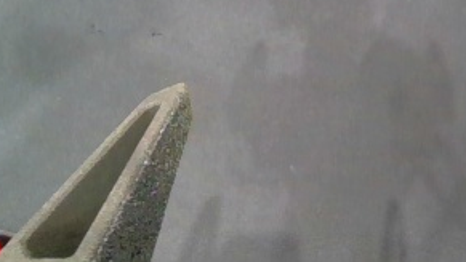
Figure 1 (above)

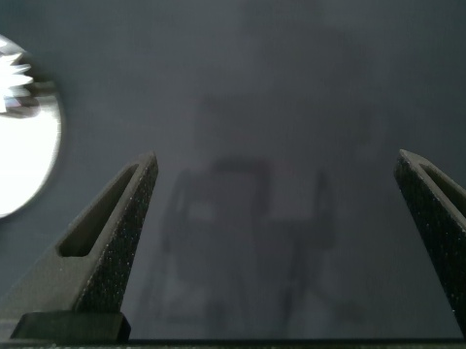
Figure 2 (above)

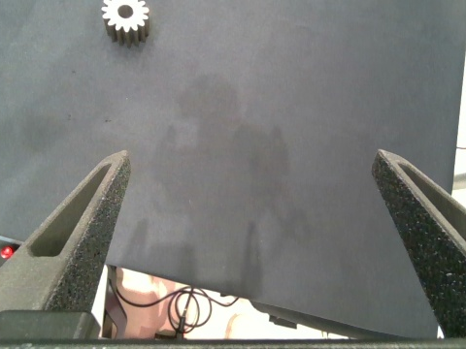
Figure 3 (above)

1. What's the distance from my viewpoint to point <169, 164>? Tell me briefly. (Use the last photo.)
Looks like 11.9 inches.
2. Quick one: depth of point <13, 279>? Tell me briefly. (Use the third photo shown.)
Around 2.7 inches.
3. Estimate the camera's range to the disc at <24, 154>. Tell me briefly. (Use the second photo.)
The depth is 9.0 inches.
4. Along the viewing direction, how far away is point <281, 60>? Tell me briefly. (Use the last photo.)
About 13.7 inches from the camera.
